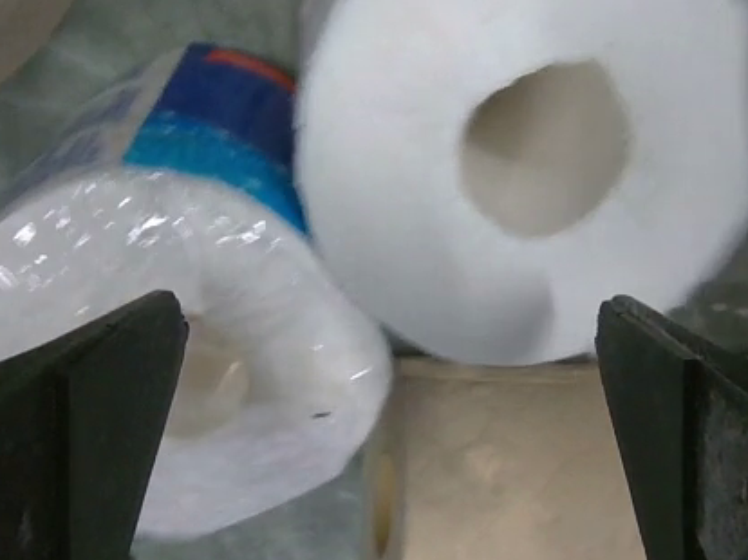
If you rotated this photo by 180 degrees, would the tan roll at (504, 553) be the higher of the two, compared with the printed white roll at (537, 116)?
Yes
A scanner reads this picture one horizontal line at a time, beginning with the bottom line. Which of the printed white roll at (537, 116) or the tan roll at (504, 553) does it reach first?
The tan roll
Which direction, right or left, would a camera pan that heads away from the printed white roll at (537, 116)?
Left
